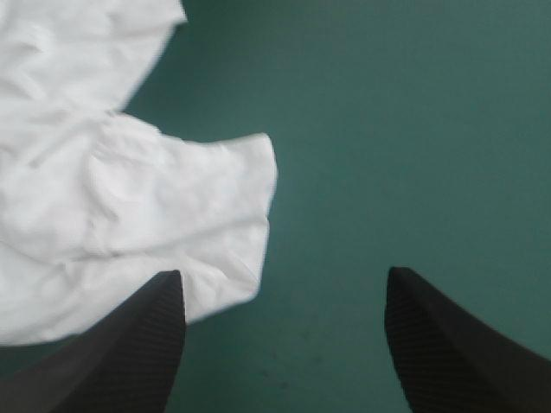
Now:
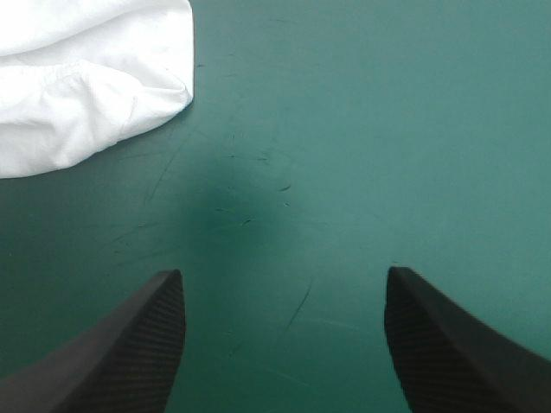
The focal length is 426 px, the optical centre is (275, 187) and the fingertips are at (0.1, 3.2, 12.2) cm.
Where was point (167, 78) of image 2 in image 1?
[245, 273]
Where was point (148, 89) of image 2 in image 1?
[230, 281]
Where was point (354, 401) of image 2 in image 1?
out of view
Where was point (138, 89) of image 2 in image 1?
[223, 281]
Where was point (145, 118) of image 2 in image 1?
[226, 303]
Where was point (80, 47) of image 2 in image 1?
[188, 247]
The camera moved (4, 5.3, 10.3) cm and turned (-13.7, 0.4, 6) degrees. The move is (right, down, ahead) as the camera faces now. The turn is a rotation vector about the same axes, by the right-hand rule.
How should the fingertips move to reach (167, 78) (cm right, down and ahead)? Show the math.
In image 1: (245, 273)
Lens distortion: small
Without the rotation = (245, 273) rotated by (13.7, -0.4, -6) degrees = (246, 173)
Disparity in y = 173 − 78 = 95 px
Pixels from centre = 173 − 187 = -14 px
Depth = (focal length × move down − pixels from centre × move ahead) / disparity = (426 × 5.3 − (-14) × 10.3) / 95 = (2257.8 − (-144.2)) / 95 = 2402 / 95 = 25.3 cm
Right of the camera = (x − centre x) × depth / focal length = (167 − 275) × 25.3 / 426 = -6.4 cm
Down from the camera = (y − centre y) × depth / focal length = (78 − 187) × 25.3 / 426 = -6.5 cm
From the fingertips = (right, down, depth) − fingertips = (-6.4, -6.5, 25.3) − (0.1, 3.2, 12.2) = (-6.5, -9.7, 13.1) cm
Would the fingertips close on that exact spot? no
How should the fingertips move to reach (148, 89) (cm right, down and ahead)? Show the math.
In image 1: (230, 281)
Lens distortion: small
Without the rotation = (230, 281) rotated by (13.7, -0.4, -6) degrees = (233, 182)
Disparity in y = 182 − 89 = 93 px
Pixels from centre = 182 − 187 = -5 px
Depth = (focal length × move down − pixels from centre × move ahead) / disparity = (426 × 5.3 − (-5) × 10.3) / 93 = (2257.8 − (-51.5)) / 93 = 2309.3 / 93 = 24.8 cm
Right of the camera = (x − centre x) × depth / focal length = (148 − 275) × 24.8 / 426 = -7.4 cm
Down from the camera = (y − centre y) × depth / focal length = (89 − 187) × 24.8 / 426 = -5.7 cm
From the fingertips = (right, down, depth) − fingertips = (-7.4, -5.7, 24.8) − (0.1, 3.2, 12.2) = (-7.5, -8.9, 12.6) cm
Would the fingertips close on that exact spot? no
